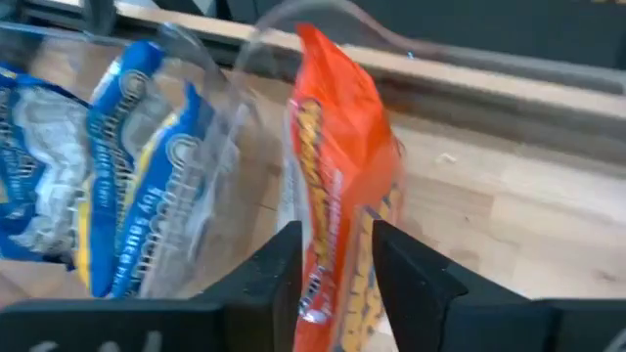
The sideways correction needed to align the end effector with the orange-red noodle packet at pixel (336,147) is 0.2 centimetres left.
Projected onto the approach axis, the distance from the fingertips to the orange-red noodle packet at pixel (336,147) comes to 1.1 centimetres.
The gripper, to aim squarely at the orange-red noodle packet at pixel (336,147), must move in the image up.
